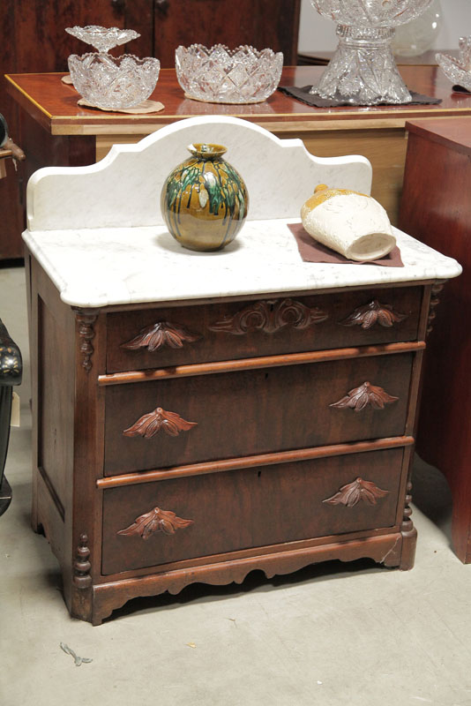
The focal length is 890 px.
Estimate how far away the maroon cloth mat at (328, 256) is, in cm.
192.6
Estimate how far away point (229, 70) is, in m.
2.309
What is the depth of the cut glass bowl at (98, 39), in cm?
235.9
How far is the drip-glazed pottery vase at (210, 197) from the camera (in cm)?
185.2
